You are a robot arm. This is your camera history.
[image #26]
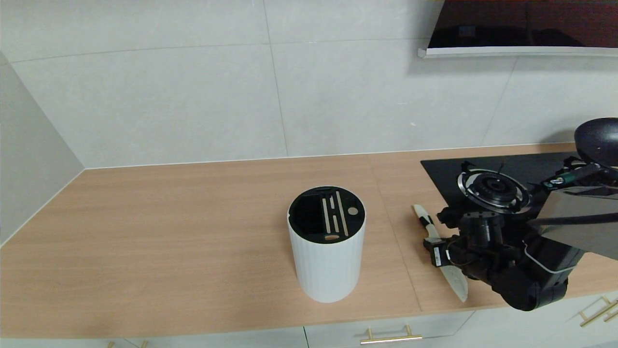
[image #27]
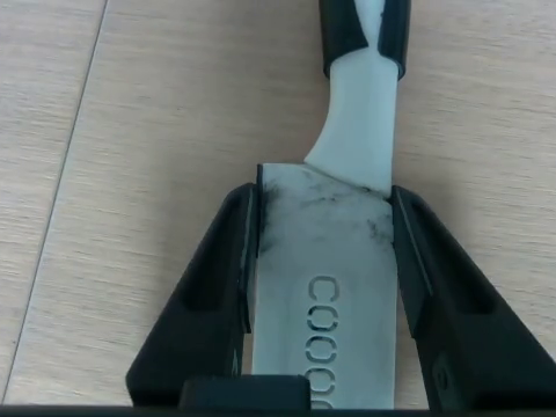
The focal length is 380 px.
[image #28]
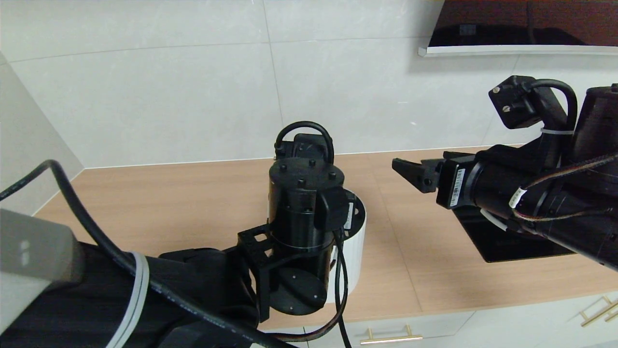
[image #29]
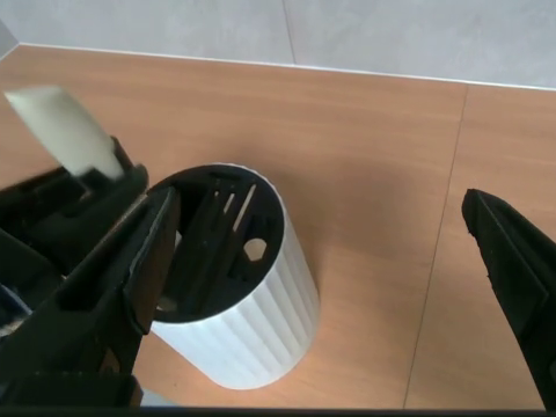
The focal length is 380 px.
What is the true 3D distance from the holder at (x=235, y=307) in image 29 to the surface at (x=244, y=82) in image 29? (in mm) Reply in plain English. roughly 530mm
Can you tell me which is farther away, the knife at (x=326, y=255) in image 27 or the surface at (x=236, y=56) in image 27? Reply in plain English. The surface at (x=236, y=56) in image 27 is more distant.
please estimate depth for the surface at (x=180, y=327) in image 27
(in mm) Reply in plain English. 77mm, roughly.
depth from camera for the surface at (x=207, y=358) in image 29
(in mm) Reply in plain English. Close to 316mm.
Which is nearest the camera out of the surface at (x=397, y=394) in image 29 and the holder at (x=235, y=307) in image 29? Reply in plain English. the holder at (x=235, y=307) in image 29
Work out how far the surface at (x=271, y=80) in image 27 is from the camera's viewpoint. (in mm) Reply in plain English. 140mm from the camera.
